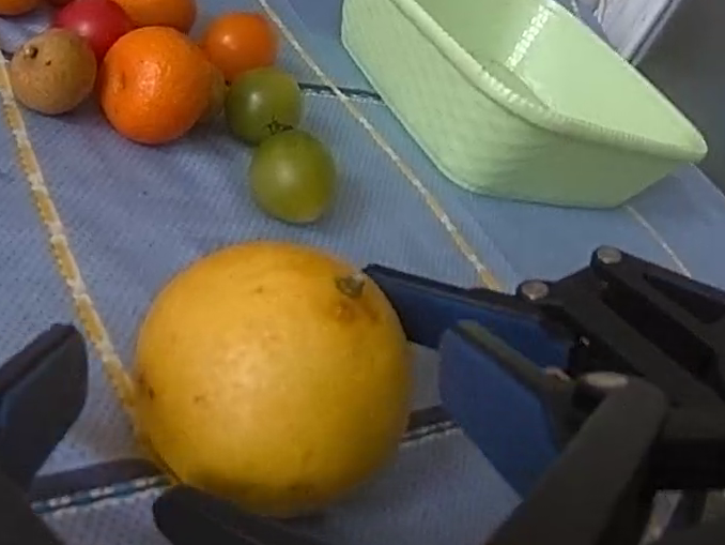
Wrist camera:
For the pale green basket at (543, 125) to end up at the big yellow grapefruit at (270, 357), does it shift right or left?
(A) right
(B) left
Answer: (B) left
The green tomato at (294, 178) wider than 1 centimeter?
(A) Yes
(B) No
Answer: (A) Yes
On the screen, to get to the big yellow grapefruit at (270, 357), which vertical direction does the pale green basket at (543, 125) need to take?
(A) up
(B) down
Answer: (B) down
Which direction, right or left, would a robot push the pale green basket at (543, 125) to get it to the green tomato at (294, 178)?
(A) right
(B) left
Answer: (B) left
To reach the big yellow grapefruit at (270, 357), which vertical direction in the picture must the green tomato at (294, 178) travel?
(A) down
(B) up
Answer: (A) down
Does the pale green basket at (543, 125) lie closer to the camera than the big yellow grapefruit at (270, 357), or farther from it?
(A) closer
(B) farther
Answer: (B) farther
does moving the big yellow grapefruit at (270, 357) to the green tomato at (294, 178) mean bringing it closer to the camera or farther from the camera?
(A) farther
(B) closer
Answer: (A) farther
